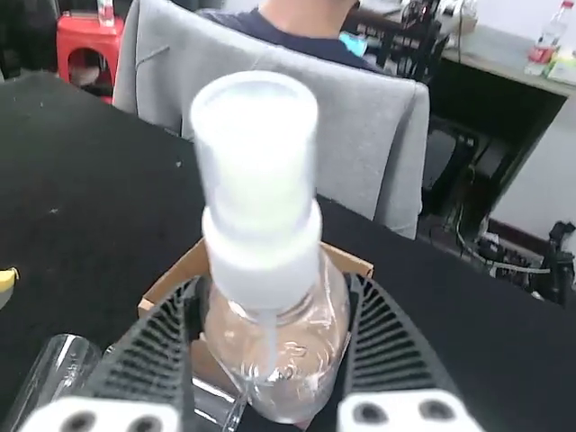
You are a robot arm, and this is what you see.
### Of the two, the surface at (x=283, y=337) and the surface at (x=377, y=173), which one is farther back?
the surface at (x=377, y=173)

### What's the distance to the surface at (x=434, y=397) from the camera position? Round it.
approx. 8 cm

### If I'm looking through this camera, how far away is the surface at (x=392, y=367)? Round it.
approx. 9 cm

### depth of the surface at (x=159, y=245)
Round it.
approx. 42 cm

